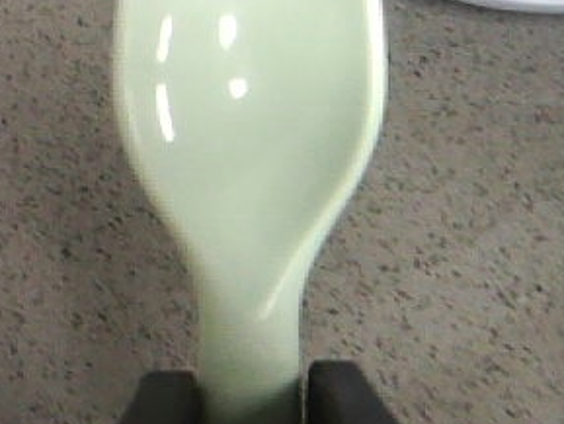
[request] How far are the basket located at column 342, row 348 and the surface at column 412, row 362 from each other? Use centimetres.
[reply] Basket not visible.
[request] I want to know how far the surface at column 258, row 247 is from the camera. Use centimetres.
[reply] 11.2
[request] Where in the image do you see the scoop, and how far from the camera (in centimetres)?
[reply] column 250, row 55, 11.3 centimetres
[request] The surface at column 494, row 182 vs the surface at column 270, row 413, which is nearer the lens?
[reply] surface at column 270, row 413
